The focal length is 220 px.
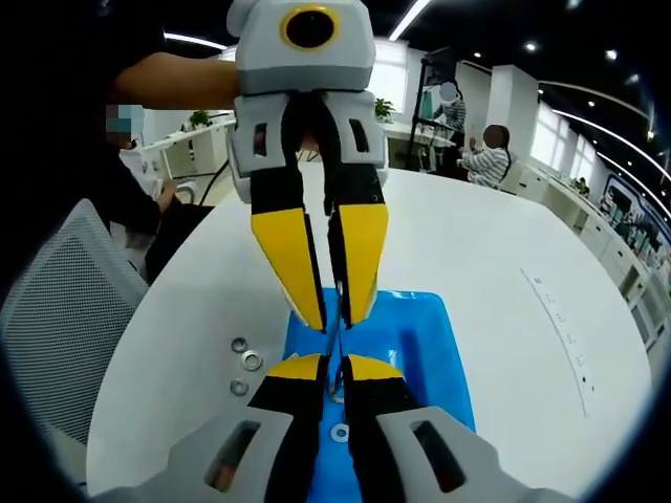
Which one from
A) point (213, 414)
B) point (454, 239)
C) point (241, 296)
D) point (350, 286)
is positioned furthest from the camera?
point (454, 239)

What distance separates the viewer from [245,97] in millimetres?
94

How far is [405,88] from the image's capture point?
3.044 metres

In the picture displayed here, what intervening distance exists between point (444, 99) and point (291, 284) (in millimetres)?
1963

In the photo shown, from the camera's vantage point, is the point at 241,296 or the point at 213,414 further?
the point at 241,296

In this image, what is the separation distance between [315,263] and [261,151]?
59mm

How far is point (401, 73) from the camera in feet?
9.444

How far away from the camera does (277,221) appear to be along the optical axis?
0.080 metres

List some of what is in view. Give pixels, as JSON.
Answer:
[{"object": "tweezers", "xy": [336, 331]}]

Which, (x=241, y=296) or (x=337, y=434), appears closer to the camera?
(x=337, y=434)

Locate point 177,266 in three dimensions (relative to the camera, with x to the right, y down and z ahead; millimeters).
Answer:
(-223, 15, 252)

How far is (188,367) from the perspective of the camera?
151 millimetres

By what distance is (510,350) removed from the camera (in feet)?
0.582

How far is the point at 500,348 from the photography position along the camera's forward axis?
0.596 ft

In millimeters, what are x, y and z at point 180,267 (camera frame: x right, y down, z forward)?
(-215, 16, 250)

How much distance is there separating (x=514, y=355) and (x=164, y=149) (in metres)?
3.263

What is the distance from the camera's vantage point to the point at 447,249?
32.0 centimetres

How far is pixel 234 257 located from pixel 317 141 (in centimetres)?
21.1
